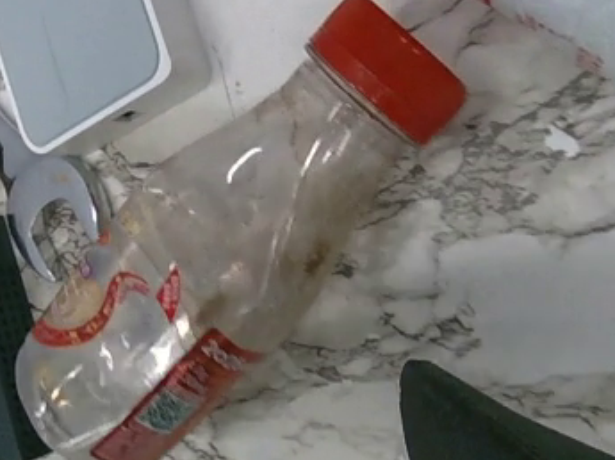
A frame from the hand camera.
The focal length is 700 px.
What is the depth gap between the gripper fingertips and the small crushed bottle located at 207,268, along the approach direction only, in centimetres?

4.0

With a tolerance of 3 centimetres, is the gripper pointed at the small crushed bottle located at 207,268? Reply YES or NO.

YES

